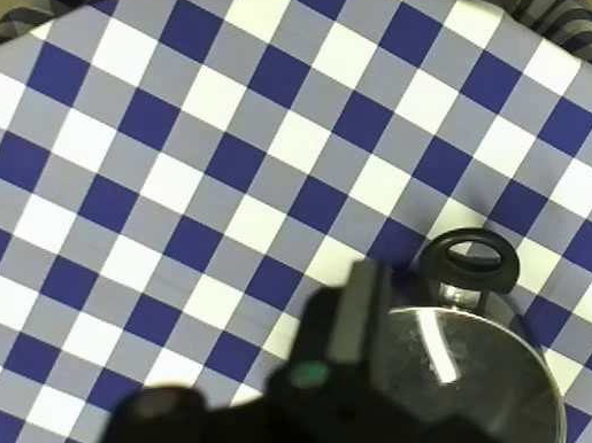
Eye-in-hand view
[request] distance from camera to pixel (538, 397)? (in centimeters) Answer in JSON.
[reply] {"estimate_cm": 71.7}
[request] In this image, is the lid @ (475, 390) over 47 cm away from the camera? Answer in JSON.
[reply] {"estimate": true}
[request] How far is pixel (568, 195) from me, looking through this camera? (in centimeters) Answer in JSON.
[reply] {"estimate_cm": 73.3}
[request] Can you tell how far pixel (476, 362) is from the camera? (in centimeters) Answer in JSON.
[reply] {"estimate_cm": 75.6}
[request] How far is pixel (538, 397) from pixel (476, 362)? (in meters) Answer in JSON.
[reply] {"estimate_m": 0.067}
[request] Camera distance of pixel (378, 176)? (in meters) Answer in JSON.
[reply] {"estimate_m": 0.748}
